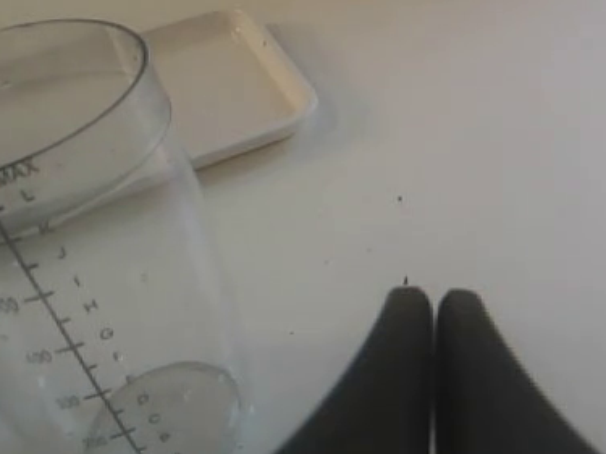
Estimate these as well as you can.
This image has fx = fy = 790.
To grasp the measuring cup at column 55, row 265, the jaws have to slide left.
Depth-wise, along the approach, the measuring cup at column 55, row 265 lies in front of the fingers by 8.5cm.
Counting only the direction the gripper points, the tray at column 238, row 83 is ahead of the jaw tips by 40.8cm.
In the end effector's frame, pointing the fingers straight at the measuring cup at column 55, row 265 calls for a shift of 9.6cm left and 2.6cm down.
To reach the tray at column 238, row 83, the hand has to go left.
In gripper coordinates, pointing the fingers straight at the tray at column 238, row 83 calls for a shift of 11.8cm left and 6.5cm down.
